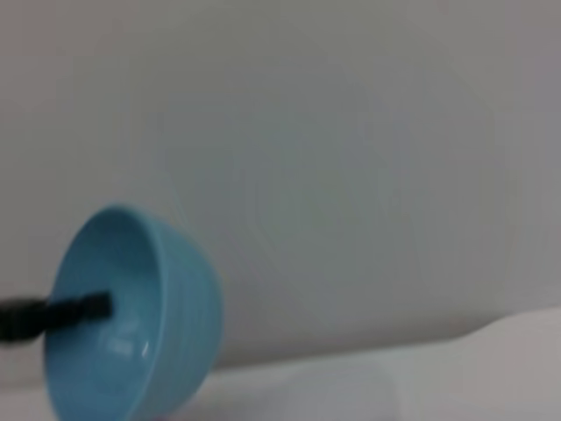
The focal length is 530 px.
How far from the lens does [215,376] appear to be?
561mm

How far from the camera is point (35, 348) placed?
0.739m

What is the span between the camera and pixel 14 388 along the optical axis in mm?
791
